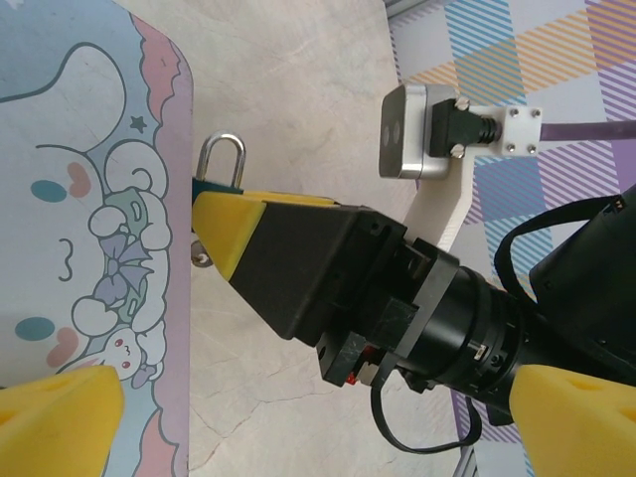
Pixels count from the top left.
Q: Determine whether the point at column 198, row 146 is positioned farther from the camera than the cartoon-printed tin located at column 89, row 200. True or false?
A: true
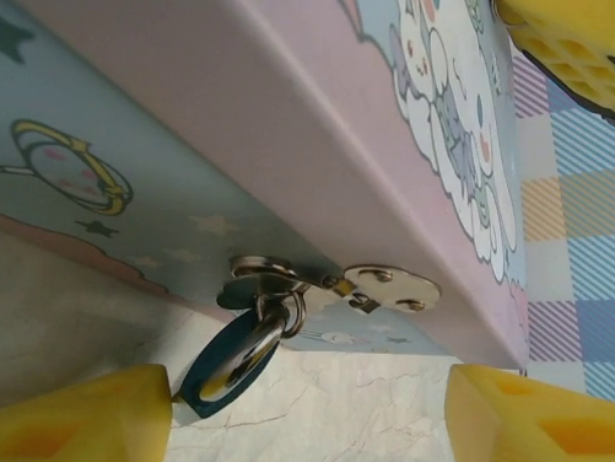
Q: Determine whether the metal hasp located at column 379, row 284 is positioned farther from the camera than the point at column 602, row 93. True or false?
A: false
